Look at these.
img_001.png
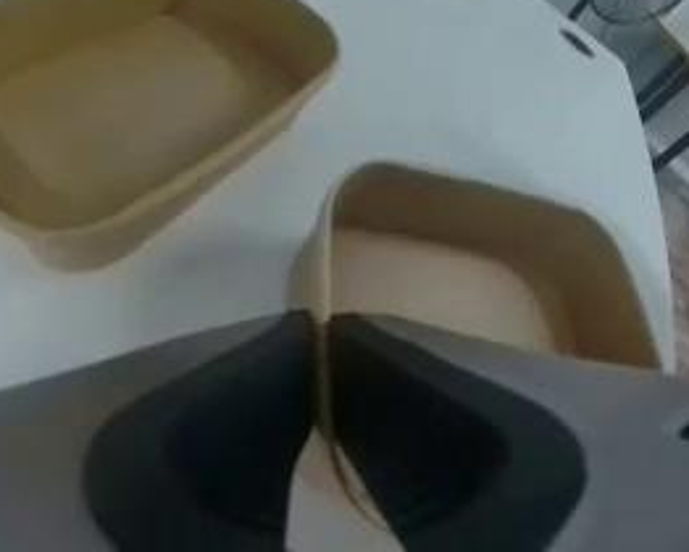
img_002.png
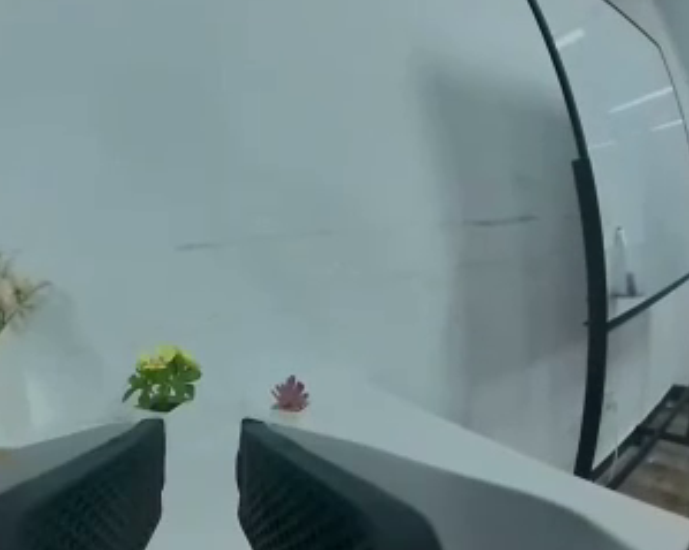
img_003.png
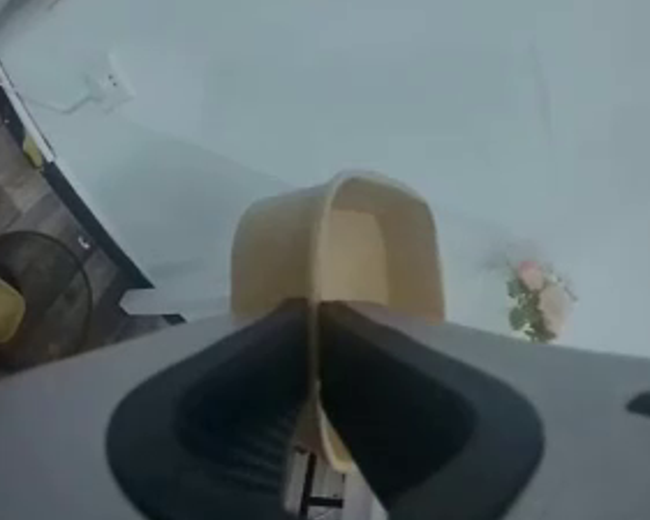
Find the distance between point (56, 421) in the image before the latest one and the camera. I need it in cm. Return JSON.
{"value_cm": 45.7}
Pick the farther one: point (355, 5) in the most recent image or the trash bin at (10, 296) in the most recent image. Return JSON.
{"value": "trash bin at (10, 296) in the most recent image"}
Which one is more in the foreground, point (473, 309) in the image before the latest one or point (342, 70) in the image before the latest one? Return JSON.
{"value": "point (342, 70) in the image before the latest one"}
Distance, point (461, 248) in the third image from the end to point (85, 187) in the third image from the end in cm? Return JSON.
{"value_cm": 18.9}
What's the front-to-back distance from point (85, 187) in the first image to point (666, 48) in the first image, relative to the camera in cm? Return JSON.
{"value_cm": 180.6}
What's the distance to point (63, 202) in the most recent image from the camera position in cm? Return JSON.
{"value_cm": 76.8}
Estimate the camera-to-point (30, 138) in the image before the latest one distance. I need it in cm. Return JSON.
{"value_cm": 43.5}
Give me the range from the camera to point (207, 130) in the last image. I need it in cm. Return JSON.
{"value_cm": 56.4}
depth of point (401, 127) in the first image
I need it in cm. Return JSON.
{"value_cm": 25.7}
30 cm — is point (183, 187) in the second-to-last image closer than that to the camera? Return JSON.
{"value": false}
